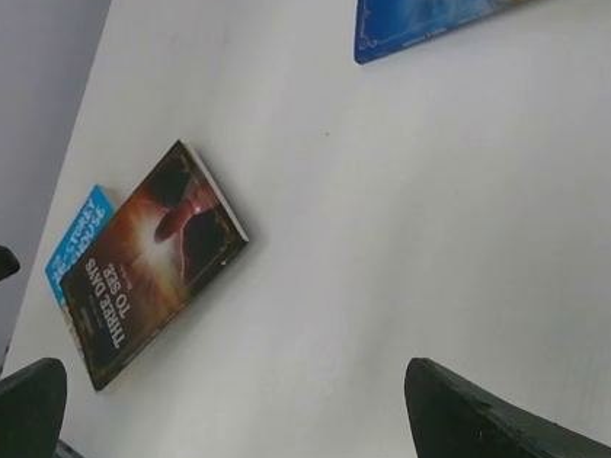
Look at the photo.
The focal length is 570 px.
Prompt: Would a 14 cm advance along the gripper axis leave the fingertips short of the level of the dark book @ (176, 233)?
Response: Yes.

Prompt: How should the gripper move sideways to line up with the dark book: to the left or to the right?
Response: Left.

